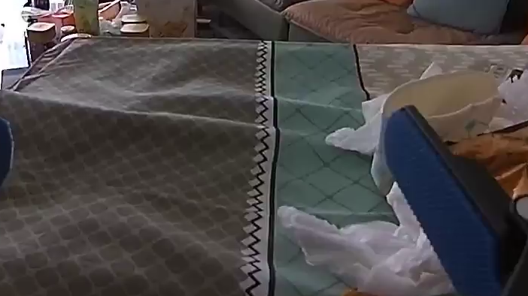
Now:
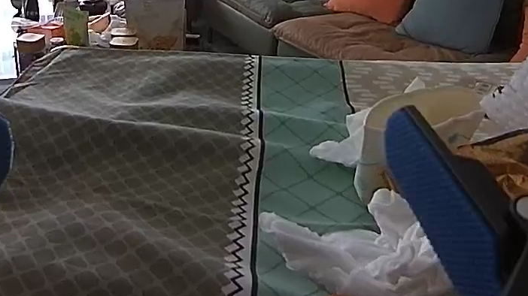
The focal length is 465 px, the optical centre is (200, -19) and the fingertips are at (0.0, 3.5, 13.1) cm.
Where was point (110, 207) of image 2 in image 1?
[124, 201]
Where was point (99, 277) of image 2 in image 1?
[114, 273]
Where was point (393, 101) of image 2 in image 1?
[408, 88]
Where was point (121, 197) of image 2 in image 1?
[135, 190]
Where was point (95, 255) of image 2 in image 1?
[110, 250]
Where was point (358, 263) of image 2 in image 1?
[379, 258]
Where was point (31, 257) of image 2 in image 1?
[44, 254]
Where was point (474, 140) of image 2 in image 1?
[493, 128]
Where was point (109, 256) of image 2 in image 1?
[124, 251]
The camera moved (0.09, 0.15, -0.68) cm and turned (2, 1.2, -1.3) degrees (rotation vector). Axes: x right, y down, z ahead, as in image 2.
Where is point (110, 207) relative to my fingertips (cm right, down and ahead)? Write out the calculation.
In image 1: (124, 201)
Lens distortion: too large to triangulate
Depth ~ 24.4 cm
Right of the camera ~ -5.3 cm
Down from the camera ~ 13.2 cm
From the fingertips = (right, down, depth) - fingertips = (-5.3, 13.2, 24.4) - (0.0, 3.5, 13.1) = (-5.3, 9.7, 11.3) cm
Between the fingers? no
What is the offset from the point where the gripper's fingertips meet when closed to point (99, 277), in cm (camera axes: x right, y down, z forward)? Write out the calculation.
In image 1: (114, 273)
Lens distortion: too large to triangulate
Depth ~ 18.9 cm
Right of the camera ~ -4.9 cm
Down from the camera ~ 14.4 cm
From the fingertips = (right, down, depth) - fingertips = (-4.9, 14.4, 18.9) - (0.0, 3.5, 13.1) = (-4.9, 10.9, 5.8) cm
Between the fingers? no
